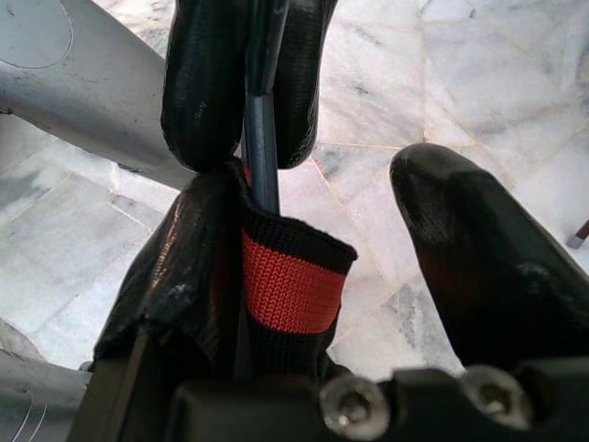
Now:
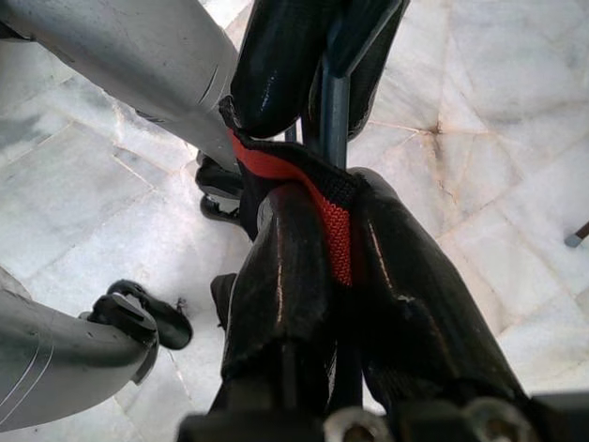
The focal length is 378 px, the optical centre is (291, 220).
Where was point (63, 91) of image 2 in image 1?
[59, 146]
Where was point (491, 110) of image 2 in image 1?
[475, 122]
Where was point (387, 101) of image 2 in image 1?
[372, 124]
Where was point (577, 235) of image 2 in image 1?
[577, 236]
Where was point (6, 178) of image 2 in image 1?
[8, 235]
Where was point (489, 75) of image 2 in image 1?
[468, 89]
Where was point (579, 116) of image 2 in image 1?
[562, 119]
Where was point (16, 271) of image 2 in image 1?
[22, 326]
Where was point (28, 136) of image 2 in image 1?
[28, 192]
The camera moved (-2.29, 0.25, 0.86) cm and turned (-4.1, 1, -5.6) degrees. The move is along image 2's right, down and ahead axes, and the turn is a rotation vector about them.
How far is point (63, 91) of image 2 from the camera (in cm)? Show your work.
Same point in image 1: (59, 146)
Lens distortion: small
Without the rotation = (59, 146) rotated by (4.1, -1, 5.6) degrees = (55, 93)
Disparity in x = 55 - 63 = -8 px, too small to triangulate
Depth by eye ≈ 83.3 cm
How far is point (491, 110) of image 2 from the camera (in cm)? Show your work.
Same point in image 1: (475, 122)
Lens distortion: small
Without the rotation = (475, 122) rotated by (4.1, -1, 5.6) degrees = (480, 112)
Disparity in x = 480 - 491 = -11 px
Pixels from centre = 480 - 291 = 189 px
Depth = (focal length · move right - pixels from centre · move ahead) / disparity = (378 · (-2.29) - 189 · 0.86) / (-11) = (-865.62 - 162.54) / (-11) = -1028.16 / (-11) = 93.5 cm
